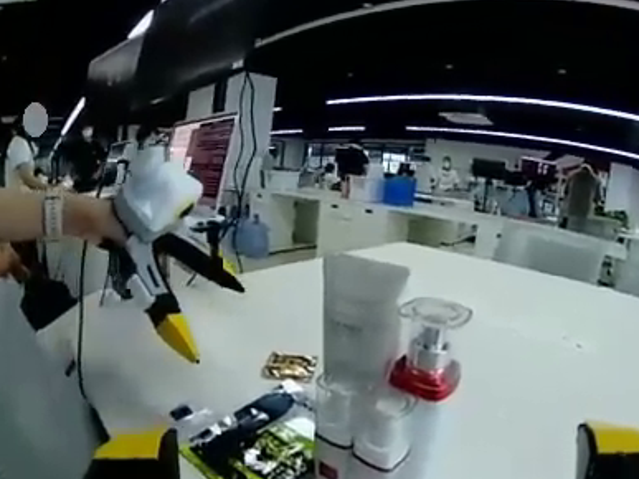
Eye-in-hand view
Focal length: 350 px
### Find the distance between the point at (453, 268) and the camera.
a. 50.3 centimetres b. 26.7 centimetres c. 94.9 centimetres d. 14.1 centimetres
c. 94.9 centimetres

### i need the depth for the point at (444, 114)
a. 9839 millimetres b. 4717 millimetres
b. 4717 millimetres

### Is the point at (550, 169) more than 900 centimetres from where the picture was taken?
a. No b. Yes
a. No

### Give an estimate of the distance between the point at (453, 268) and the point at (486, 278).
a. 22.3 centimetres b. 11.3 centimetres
b. 11.3 centimetres

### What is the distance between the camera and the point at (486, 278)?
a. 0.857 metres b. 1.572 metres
a. 0.857 metres

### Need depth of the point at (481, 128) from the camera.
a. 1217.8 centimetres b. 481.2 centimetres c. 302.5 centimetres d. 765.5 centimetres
b. 481.2 centimetres

